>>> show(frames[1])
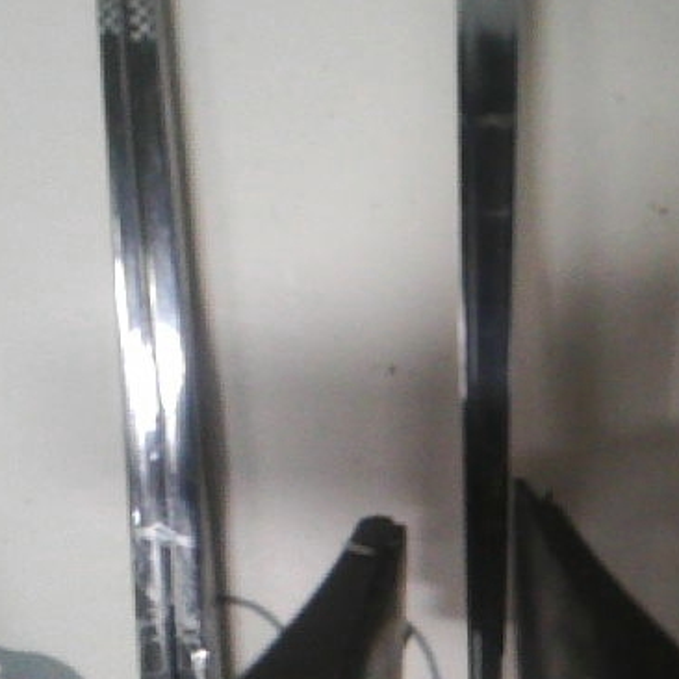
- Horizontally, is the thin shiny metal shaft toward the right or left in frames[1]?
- left
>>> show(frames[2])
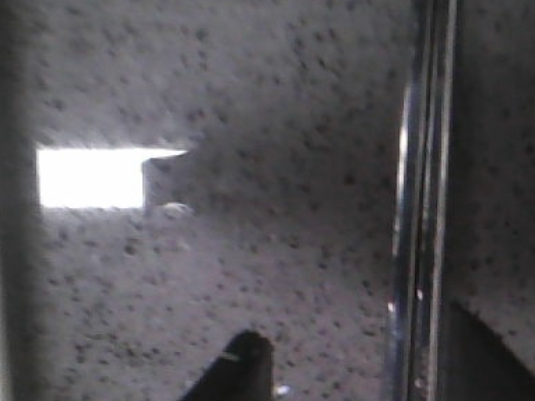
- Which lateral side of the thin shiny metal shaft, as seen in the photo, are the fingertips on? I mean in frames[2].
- left
